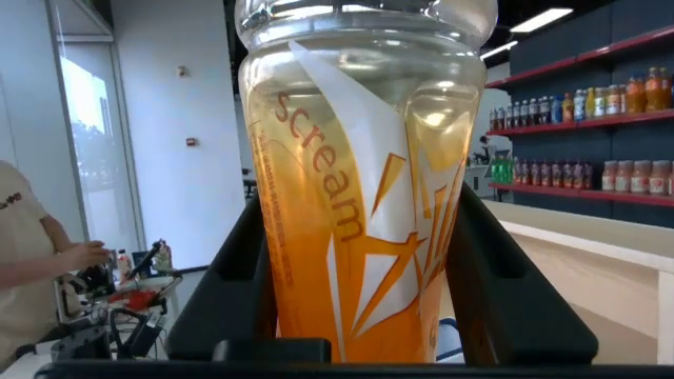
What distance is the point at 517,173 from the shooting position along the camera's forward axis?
88.44 inches

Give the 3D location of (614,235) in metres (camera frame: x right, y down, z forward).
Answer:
(0.365, 0.058, 0.449)

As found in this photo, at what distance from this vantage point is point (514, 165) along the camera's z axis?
2248 mm

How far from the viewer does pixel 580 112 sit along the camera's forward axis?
1.85 m

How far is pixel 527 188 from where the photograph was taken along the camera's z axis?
214.1 centimetres

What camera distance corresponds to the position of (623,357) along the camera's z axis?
0.47 m

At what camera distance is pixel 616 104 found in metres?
1.70

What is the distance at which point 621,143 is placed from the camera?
182.9 cm

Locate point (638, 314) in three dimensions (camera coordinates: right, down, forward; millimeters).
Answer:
(424, 173, 481)

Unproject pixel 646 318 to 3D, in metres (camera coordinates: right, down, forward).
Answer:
(0.426, 0.176, 0.472)

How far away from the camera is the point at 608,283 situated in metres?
0.51

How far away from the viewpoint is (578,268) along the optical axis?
0.56 m
